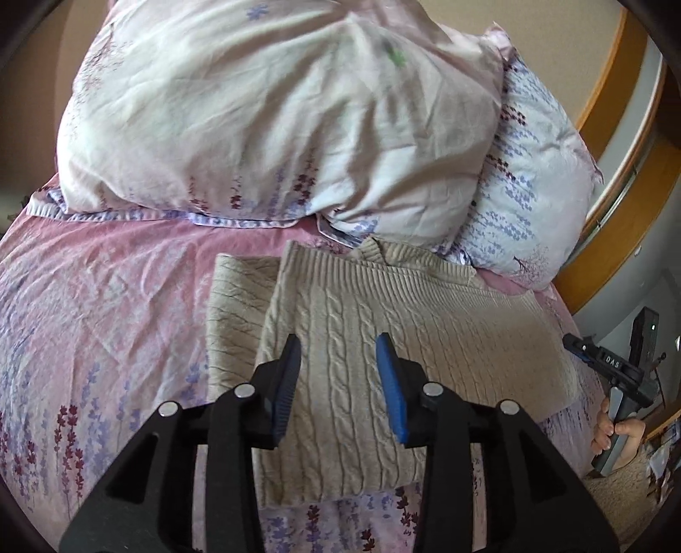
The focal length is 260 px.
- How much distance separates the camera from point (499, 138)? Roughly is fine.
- 12 inches
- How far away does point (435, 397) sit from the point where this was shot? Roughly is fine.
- 3 inches
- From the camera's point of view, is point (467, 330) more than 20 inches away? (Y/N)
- N
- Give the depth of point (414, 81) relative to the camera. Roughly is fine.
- 7 inches
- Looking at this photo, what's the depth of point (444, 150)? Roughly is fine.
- 9 inches
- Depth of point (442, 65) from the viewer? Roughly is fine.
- 8 inches
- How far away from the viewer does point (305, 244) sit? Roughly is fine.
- 11 inches
